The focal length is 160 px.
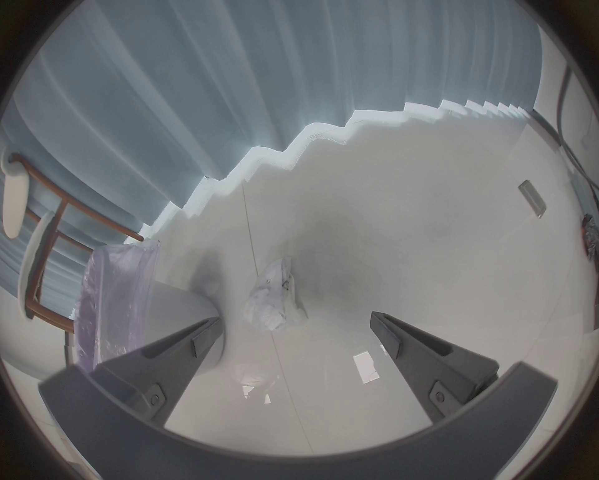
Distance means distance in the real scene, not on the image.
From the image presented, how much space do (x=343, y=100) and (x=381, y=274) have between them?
1.467ft

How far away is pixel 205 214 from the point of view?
463mm

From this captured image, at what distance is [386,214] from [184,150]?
57.5 cm

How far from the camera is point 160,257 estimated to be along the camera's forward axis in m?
0.451

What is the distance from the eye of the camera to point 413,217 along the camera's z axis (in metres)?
0.284

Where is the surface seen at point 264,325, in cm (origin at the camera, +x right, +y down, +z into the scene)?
(-5.0, 12.5, 21.7)

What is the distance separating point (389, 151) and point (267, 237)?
398 mm

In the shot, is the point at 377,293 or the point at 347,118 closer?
the point at 377,293

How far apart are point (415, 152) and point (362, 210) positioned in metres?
0.263

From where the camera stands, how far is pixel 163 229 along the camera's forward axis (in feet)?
1.687

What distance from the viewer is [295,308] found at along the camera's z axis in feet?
0.783

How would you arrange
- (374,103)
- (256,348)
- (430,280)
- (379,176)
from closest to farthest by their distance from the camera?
(430,280) → (256,348) → (379,176) → (374,103)

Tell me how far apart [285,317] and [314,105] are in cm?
55.0

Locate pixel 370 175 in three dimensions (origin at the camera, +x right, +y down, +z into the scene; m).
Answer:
(0.173, -0.156, 0.355)

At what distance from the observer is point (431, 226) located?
26.5 centimetres

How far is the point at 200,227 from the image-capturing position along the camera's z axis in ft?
1.462

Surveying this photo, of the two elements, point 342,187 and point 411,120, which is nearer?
point 342,187

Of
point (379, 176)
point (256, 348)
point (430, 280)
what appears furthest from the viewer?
point (379, 176)

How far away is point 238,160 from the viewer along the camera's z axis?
45.6 cm

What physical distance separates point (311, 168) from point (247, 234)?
24.3cm

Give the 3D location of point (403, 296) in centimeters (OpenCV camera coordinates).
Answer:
(17.7, 9.5, 23.4)

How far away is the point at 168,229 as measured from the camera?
501 millimetres

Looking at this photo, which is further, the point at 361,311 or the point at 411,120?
the point at 411,120
